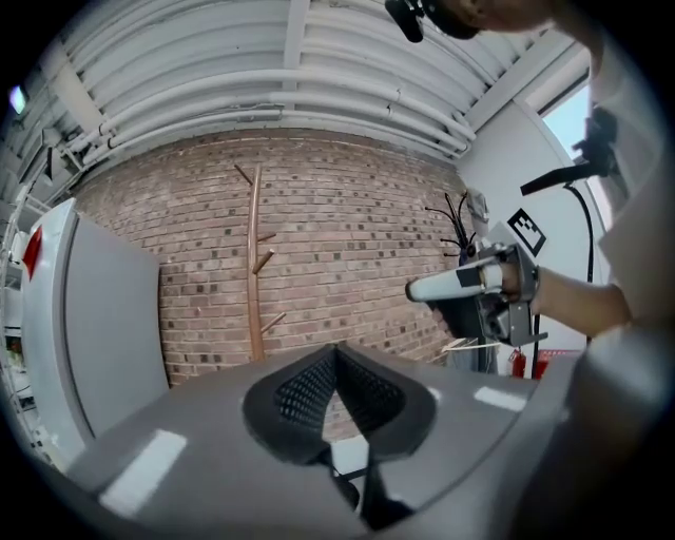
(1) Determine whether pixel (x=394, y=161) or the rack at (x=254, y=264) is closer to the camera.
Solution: The rack at (x=254, y=264)
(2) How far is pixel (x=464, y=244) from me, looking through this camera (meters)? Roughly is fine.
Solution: 0.76 meters
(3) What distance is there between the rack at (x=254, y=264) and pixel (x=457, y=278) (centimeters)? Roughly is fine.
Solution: 47 centimeters
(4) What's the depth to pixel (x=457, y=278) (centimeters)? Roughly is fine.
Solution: 14 centimeters
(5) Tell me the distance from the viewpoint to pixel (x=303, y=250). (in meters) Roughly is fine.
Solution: 0.82 meters
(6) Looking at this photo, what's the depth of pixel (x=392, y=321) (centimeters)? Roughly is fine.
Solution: 86 centimeters
